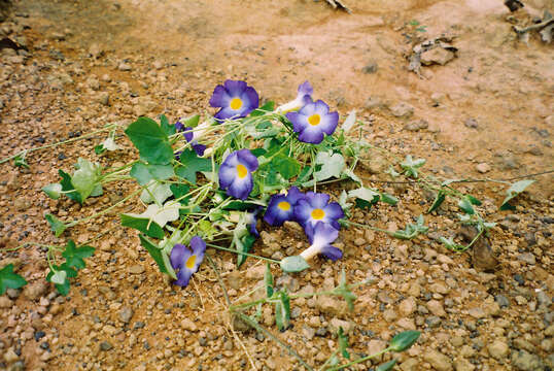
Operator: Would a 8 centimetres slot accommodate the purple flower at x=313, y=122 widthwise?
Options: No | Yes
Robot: Yes
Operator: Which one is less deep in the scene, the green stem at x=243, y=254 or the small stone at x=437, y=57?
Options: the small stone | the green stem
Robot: the green stem
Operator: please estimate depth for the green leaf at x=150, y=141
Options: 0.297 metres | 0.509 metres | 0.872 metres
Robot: 0.509 metres
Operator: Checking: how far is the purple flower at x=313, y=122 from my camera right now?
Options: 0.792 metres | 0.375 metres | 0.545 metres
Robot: 0.545 metres
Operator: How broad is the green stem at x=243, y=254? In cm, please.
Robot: 0.2 centimetres
